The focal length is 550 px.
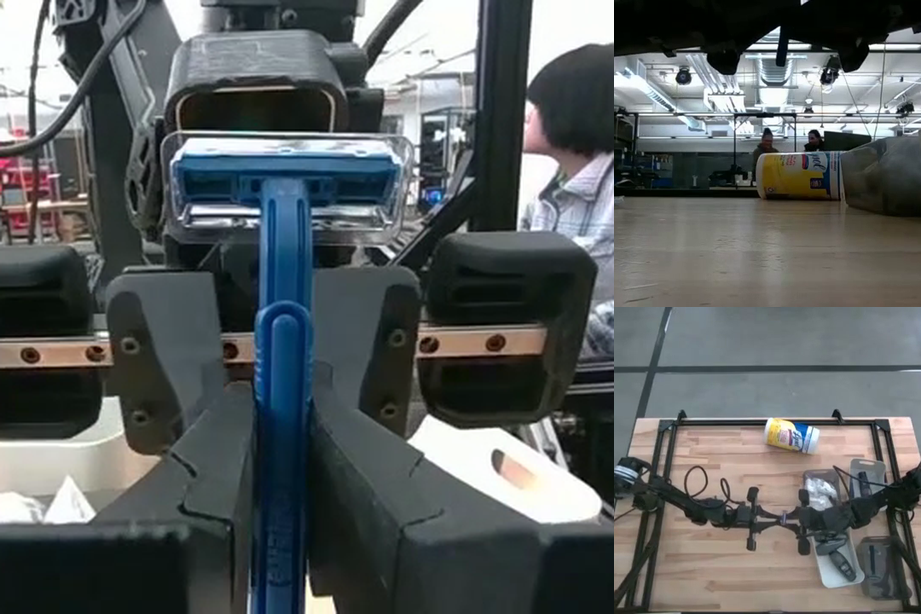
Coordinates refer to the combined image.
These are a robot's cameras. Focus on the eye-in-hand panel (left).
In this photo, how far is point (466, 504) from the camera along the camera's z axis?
6.5cm

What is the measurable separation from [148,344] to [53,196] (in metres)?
5.122

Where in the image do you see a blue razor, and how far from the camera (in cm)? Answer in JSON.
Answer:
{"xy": [273, 324], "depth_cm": 9.3}

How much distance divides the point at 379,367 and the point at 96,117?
0.393 meters

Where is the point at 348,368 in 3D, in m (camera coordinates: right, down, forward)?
(0.010, 0.015, 0.140)

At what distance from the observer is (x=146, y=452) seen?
154 millimetres

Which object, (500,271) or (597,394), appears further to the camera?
(597,394)

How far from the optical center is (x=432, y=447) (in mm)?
411

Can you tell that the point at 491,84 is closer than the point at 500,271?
No

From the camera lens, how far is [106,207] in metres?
0.462

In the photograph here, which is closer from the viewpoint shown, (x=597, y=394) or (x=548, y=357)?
(x=548, y=357)

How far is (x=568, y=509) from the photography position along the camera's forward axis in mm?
314

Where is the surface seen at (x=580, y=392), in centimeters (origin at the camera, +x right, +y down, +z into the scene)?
(27.0, 8.7, 59.4)

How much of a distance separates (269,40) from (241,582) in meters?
0.144

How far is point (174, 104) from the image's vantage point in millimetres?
145

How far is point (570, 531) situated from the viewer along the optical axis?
3.9cm

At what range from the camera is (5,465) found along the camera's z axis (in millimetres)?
339
